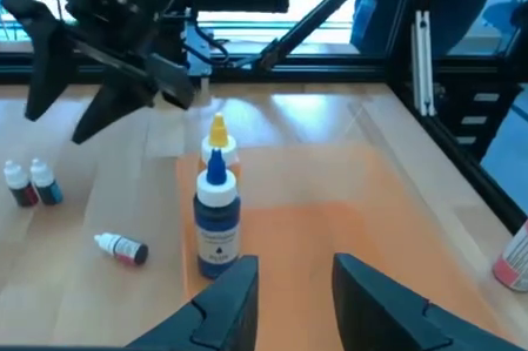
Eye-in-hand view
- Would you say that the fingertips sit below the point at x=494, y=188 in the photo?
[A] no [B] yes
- [B]
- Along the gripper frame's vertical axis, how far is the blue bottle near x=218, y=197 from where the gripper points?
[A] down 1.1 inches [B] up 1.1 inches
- [A]
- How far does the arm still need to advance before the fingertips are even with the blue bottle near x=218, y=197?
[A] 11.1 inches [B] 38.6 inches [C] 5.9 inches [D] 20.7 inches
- [C]
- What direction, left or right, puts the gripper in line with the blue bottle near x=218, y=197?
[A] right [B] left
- [B]
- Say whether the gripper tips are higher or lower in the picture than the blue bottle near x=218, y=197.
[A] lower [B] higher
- [A]
